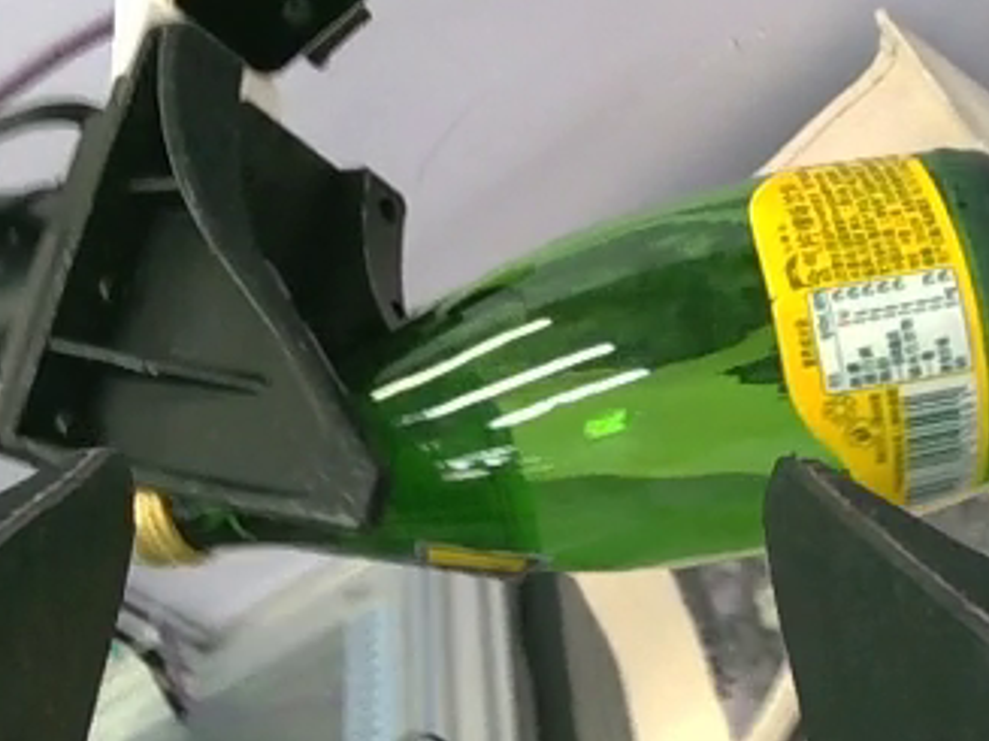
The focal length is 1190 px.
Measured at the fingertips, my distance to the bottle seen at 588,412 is 0.058 meters.
